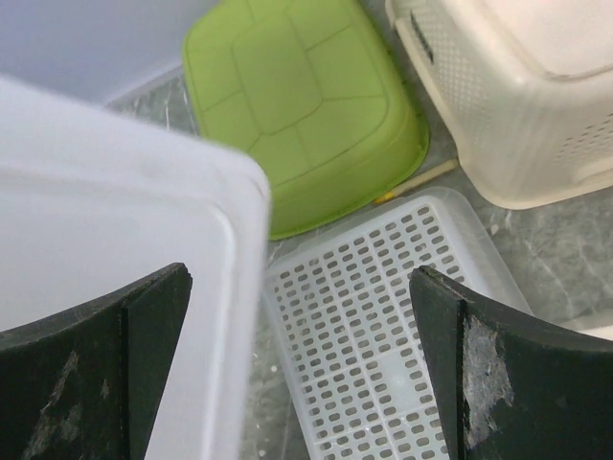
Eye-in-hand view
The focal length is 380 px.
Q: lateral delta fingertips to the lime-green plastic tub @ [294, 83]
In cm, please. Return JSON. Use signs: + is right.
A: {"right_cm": -2.1}
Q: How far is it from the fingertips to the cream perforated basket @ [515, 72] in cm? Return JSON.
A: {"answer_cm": 20.5}
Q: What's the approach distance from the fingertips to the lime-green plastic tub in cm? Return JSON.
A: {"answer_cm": 32.8}
